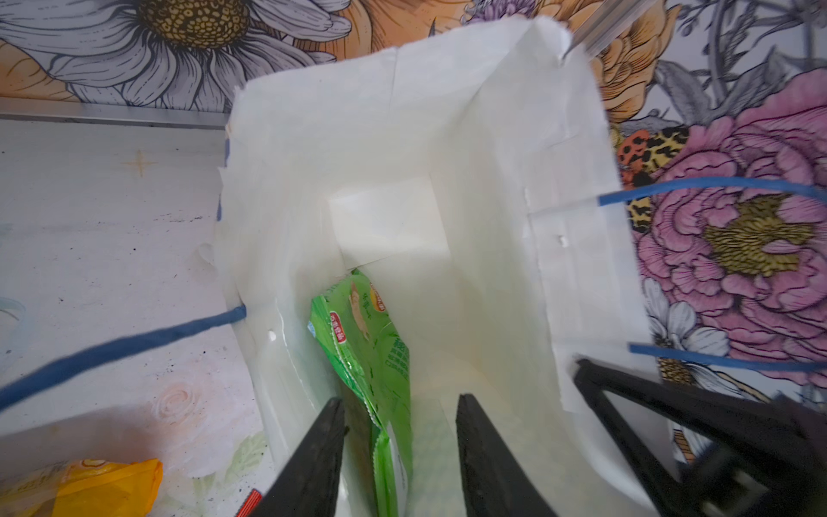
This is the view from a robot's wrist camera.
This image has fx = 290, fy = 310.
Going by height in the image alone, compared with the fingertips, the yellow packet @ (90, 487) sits lower.
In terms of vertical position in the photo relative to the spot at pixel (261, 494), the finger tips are further up.
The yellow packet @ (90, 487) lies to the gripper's left.
